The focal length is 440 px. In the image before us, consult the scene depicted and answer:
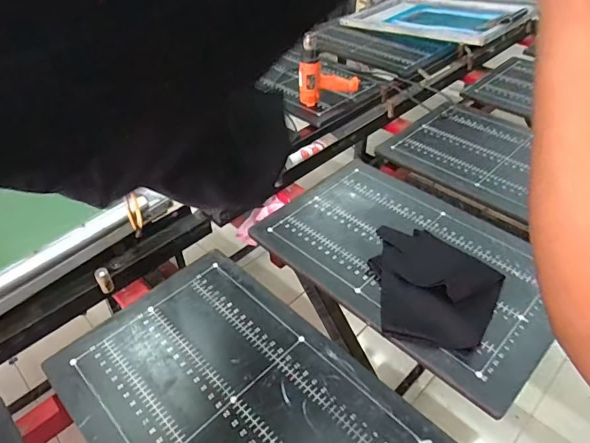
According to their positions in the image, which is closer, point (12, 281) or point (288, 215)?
point (12, 281)

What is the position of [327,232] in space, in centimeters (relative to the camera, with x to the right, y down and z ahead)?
(7.4, 2.6, 102.8)

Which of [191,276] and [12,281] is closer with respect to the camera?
[12,281]

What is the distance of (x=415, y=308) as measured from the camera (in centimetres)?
83.8

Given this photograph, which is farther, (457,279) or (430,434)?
(457,279)

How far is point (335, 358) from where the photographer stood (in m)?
0.771

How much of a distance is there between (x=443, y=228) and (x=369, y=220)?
0.169 metres

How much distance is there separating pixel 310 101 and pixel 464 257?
2.672 feet

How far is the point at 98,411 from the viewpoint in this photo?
0.690 meters

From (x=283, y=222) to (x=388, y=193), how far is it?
0.948 feet

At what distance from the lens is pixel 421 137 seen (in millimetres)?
1379

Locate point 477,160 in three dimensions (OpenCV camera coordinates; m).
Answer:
(0.510, -0.172, 1.268)

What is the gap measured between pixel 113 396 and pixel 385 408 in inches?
17.61

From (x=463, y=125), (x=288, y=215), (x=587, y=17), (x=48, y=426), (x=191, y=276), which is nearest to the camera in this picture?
(x=587, y=17)

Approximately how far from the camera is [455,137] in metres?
1.359

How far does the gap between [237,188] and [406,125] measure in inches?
36.92

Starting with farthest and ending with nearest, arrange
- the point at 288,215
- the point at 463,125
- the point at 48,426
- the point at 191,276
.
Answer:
the point at 463,125
the point at 288,215
the point at 191,276
the point at 48,426

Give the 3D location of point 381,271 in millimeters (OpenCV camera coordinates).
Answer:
(177, 102, 914)

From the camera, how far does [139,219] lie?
2.850 feet

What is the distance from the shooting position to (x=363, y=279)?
0.914m

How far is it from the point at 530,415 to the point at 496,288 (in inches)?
38.31

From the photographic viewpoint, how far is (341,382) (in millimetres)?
738

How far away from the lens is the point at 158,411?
696mm
